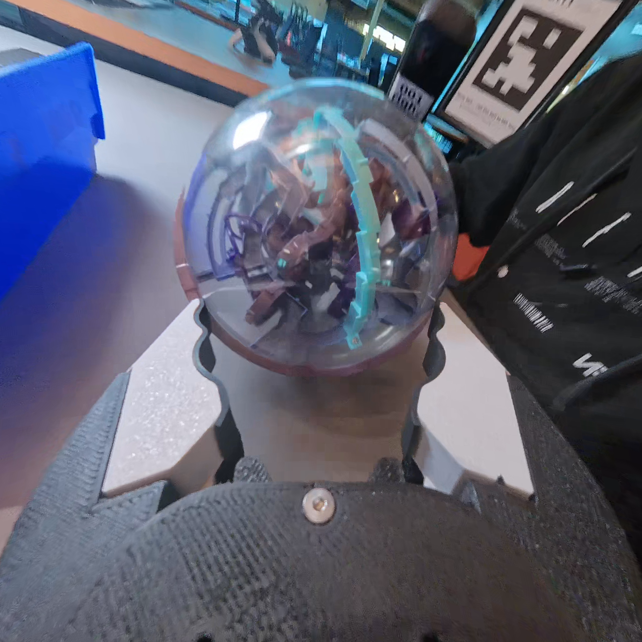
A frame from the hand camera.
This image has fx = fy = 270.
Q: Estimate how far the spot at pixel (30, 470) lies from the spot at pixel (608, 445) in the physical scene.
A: 0.370 m.
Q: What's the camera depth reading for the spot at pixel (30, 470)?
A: 0.117 m.
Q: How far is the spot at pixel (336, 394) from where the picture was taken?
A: 0.196 m.
